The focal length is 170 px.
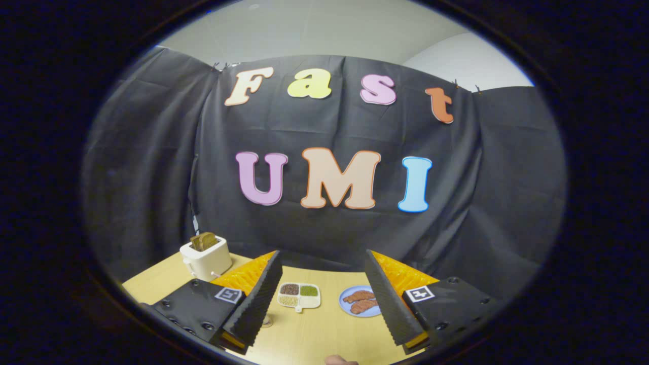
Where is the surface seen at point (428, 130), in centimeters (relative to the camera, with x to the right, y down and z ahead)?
(49.5, -33.4, 66.7)

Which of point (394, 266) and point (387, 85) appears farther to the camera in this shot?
point (387, 85)

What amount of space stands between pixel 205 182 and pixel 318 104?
86.8cm

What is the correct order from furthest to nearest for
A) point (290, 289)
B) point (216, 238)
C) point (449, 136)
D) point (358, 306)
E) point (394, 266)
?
1. point (449, 136)
2. point (216, 238)
3. point (290, 289)
4. point (358, 306)
5. point (394, 266)

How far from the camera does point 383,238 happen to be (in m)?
0.729

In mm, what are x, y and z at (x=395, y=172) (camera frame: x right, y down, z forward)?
(305, -84, 705)

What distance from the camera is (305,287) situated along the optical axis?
1.698ft

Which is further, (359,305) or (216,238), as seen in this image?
(216,238)

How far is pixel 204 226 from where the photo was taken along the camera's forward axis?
91.6 cm

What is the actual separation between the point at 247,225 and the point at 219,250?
0.331 m

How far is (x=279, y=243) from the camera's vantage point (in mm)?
827

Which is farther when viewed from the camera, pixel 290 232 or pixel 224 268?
pixel 290 232

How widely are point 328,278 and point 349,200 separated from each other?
0.405 m

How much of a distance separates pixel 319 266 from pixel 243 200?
0.582 meters

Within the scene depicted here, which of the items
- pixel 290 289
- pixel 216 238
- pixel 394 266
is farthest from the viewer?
pixel 216 238

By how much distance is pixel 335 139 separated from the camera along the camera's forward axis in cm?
72.7

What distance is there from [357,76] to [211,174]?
3.521 ft

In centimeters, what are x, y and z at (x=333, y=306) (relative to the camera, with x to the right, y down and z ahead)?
(2.0, 46.7, 43.4)

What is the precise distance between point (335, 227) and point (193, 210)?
3.313 feet

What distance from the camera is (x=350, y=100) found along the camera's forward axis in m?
0.702

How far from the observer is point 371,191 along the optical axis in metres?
0.720

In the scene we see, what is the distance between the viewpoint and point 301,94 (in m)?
0.719

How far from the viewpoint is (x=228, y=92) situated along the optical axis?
0.755 m
